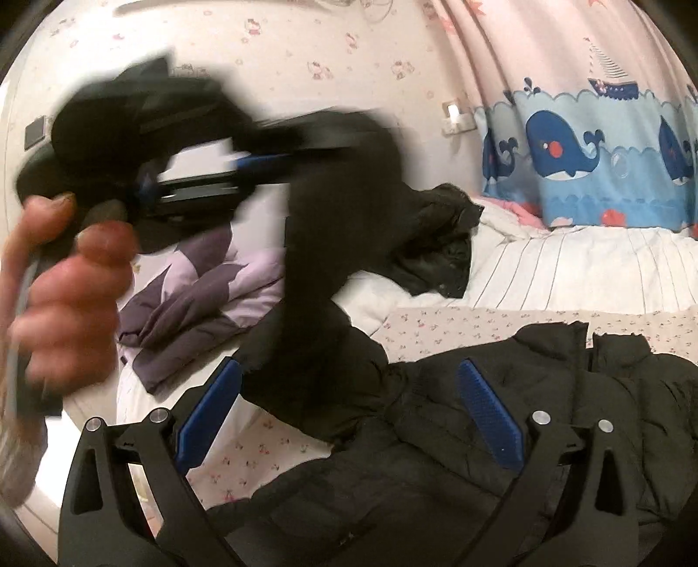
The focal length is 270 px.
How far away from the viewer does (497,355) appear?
14.22 inches

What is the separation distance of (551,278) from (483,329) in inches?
9.63

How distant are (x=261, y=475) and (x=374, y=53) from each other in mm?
1550

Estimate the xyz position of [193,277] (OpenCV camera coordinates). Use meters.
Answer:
(-0.248, -0.010, 0.389)

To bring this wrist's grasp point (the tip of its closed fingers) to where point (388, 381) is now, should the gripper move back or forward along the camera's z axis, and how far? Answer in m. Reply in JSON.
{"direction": "forward", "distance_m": 0.187}

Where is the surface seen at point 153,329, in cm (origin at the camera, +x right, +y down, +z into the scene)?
(-28.1, 6.5, 31.5)

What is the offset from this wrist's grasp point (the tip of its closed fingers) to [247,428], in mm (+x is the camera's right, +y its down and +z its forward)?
(-147, 174, 206)

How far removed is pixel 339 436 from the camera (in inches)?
10.67

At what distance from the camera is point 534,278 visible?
20.79 inches

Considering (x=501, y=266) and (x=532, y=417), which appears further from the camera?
(x=501, y=266)

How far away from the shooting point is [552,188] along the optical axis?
632 millimetres

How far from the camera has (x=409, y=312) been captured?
57.3 centimetres

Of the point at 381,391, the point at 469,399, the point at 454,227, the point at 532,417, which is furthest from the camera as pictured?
the point at 454,227

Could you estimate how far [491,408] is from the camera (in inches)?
3.06

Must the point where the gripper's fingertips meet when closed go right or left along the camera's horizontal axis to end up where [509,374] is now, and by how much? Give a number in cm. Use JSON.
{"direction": "right", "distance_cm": 23.8}

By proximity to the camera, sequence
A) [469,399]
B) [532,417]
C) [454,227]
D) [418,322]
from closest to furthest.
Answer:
1. [532,417]
2. [469,399]
3. [418,322]
4. [454,227]

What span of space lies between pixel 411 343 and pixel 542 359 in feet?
0.793

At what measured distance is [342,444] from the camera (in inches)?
10.63

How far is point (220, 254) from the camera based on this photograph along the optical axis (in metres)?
0.445

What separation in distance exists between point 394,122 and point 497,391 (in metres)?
1.294

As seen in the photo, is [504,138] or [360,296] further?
[504,138]

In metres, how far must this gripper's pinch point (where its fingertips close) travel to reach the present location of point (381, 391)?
0.204

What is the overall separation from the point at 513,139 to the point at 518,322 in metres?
0.662

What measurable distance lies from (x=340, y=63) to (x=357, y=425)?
49.76 inches

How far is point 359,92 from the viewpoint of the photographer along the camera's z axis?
0.948 m

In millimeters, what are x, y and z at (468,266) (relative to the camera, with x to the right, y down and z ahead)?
(311, -44, 643)
